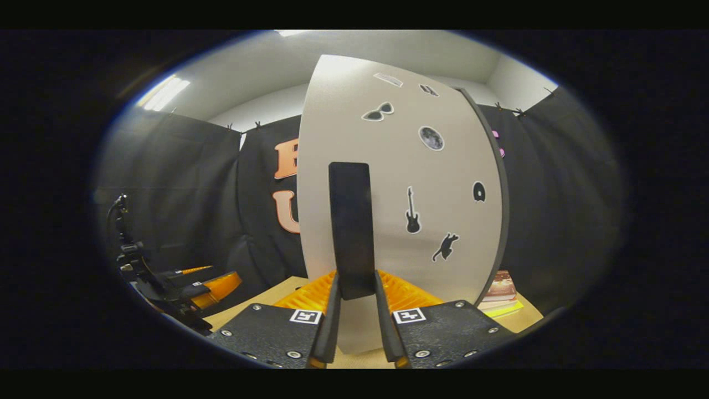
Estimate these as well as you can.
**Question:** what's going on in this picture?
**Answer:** a robot gripper with orange and black fingers is at a black bar in front of a light grey panel covered in stickers, with black curtains and big letters behind it.

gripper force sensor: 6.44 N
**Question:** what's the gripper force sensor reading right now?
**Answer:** 6.44 N

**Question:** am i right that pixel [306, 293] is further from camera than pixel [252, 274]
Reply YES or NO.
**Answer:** NO.

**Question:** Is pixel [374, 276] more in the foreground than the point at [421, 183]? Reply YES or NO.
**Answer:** YES.

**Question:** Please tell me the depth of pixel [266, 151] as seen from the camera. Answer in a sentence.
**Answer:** Pixel [266, 151] lies at roughly 94 centimeters from the camera.

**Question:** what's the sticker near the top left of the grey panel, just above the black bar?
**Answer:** a pair of sunglasses

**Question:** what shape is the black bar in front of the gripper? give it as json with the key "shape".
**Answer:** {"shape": "rectangular"}

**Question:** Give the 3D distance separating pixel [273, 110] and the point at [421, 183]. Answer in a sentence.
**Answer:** A string stretched from pixel [273, 110] to the point at [421, 183] would measure 241 centimeters.

